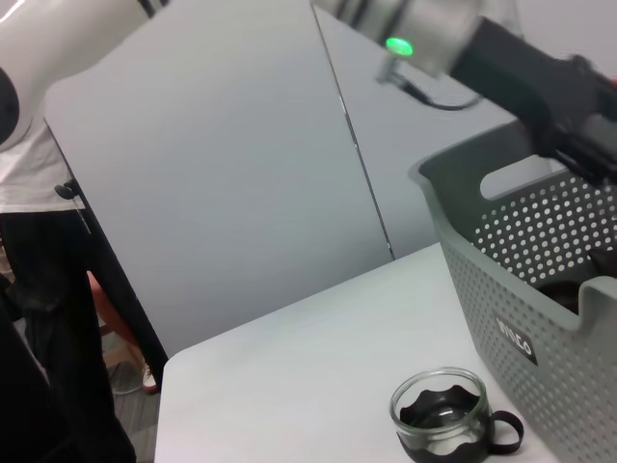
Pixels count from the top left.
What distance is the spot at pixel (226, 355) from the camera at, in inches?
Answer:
28.6 in
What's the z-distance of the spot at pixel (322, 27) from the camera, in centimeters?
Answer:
78.1 cm
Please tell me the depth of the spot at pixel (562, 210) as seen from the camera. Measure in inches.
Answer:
22.5 in
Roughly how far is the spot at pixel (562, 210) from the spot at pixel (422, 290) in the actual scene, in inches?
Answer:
7.6 in
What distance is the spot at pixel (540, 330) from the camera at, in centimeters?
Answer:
34.6 cm
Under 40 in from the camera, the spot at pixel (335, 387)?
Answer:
yes
